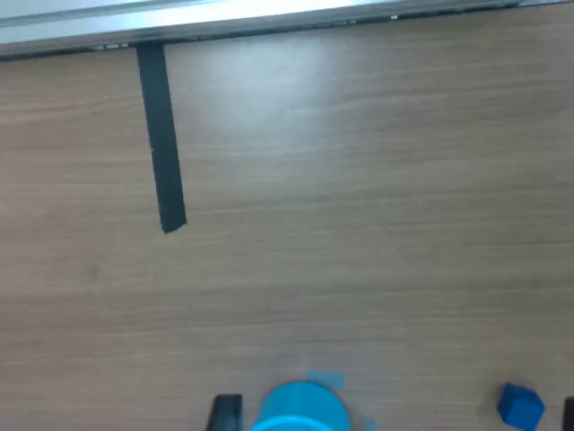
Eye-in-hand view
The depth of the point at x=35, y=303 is 51.2cm.
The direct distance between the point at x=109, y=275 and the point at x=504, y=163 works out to 35.0cm.
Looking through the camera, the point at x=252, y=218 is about 47.1cm away.
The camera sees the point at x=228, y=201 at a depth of 47.1cm.
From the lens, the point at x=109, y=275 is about 49.8cm away.
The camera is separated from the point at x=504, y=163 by 43.8cm.
